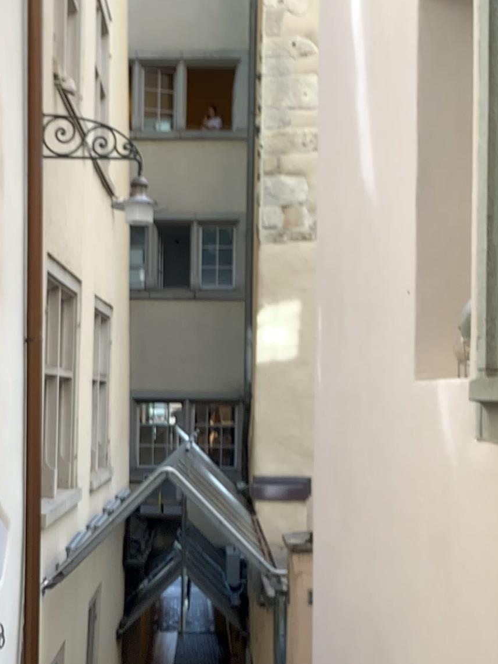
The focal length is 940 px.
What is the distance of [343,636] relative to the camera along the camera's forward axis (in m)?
4.05

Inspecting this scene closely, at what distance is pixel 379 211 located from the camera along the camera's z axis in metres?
3.32

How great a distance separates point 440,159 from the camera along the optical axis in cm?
281

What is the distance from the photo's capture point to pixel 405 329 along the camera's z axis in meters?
3.04

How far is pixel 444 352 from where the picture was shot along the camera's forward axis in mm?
2696

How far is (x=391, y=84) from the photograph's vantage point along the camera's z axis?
3.20 meters

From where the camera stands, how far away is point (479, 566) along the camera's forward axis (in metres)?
2.17

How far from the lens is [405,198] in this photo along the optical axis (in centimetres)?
302

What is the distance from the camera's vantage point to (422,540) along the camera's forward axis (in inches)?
108
